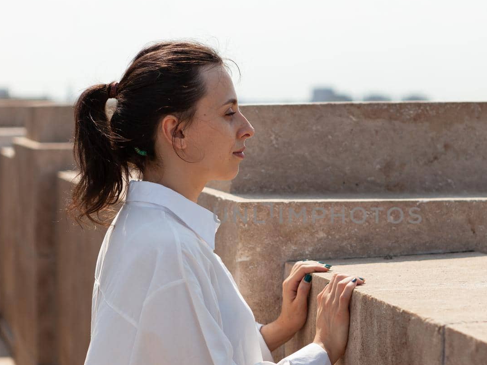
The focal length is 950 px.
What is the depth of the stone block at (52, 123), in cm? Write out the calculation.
Edge pixels: (25, 123), (73, 123)
True span ≈ 34.9 cm
Apparent span = 73 − 25 = 48 px
Depth = focal length × true span / apparent span = 950 × 34.9 / 48 = 690.7 cm
